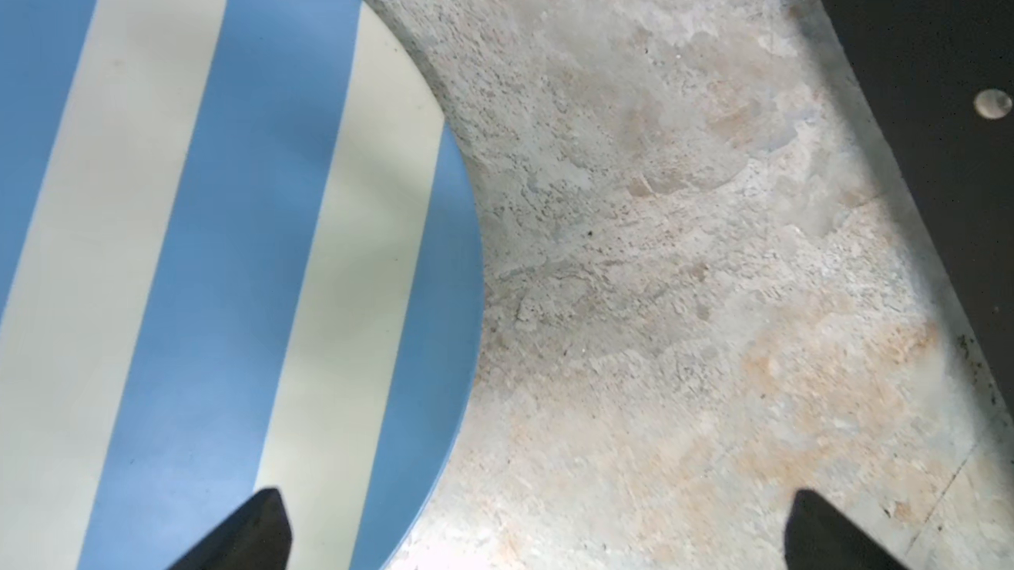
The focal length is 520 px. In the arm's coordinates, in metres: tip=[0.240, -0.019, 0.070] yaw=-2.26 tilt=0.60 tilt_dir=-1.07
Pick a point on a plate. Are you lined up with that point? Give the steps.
Plate: pixel (148, 275)
Spot straight below the gripper: (476, 414)
Gap right in the picture ≈ -0.089 m
Gap up in the picture ≈ 0.040 m
Picture right, in the arm's axes = (cos(yaw), sin(yaw)) = (cos(-2.26), sin(-2.26)) = (-0.636, -0.772)
Picture up, in the arm's axes = (-sin(yaw), cos(yaw)) = (0.772, -0.636)
Move = gap right × picture right + gap up × picture up = -0.089 × (-0.636, -0.772) + 0.040 × (0.772, -0.636) = (0.087, 0.043) m
Goal = tip + move = (0.240, -0.019) + (0.087, 0.043) = (0.327, 0.024) m
Length of the move = √(0.087² + 0.043²) = 0.097 m
Lined up (within 0.02 m)? 0.097 ≥ 0.02, so no
